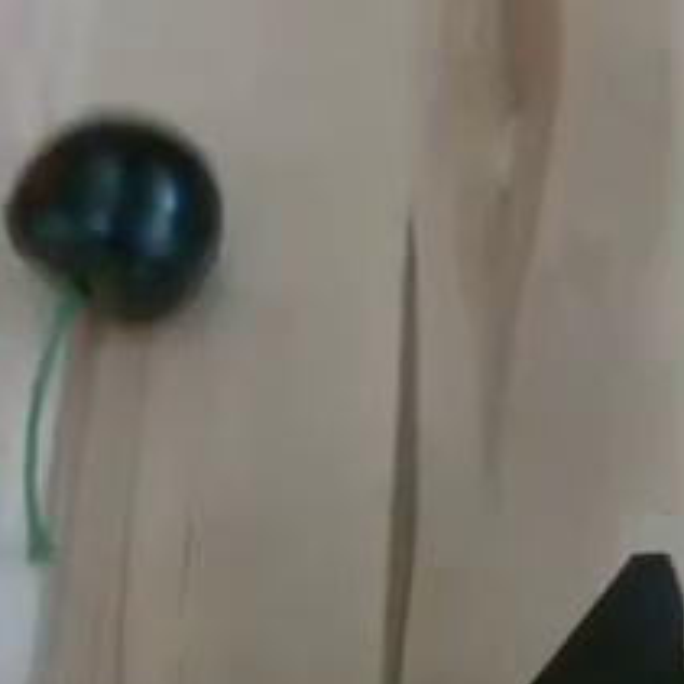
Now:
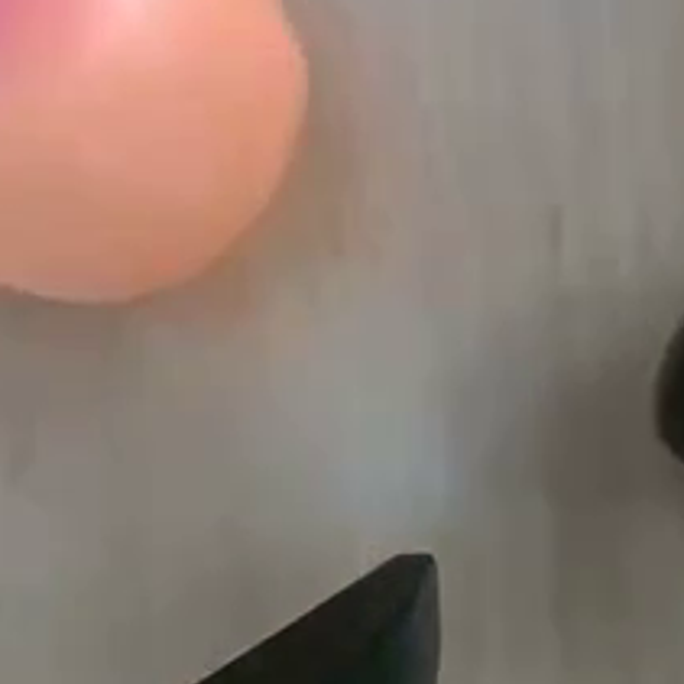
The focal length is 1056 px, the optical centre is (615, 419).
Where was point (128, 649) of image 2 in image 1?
out of view
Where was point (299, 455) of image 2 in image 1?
out of view
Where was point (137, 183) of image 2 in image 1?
out of view
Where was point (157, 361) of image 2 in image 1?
out of view
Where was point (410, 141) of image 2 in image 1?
out of view
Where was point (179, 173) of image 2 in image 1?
out of view
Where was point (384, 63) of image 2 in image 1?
out of view
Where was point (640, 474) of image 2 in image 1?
out of view
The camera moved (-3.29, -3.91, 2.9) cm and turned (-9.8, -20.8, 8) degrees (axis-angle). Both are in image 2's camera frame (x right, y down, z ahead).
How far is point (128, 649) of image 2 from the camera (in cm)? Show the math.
Same point in image 1: out of view, so can't triangulate
Depth by eye ≈ 11.7 cm
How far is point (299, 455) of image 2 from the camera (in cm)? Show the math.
Same point in image 1: out of view, so can't triangulate
Depth by eye ≈ 11.9 cm
